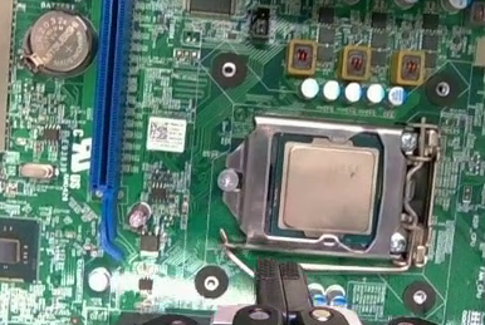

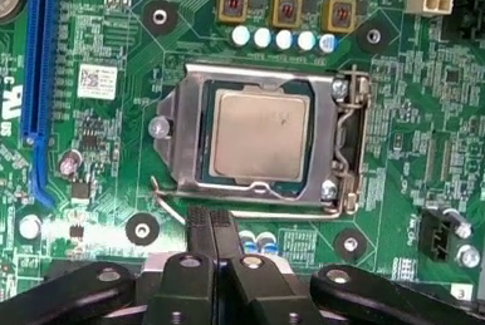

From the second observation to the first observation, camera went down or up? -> up
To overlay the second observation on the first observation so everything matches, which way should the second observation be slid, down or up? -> down
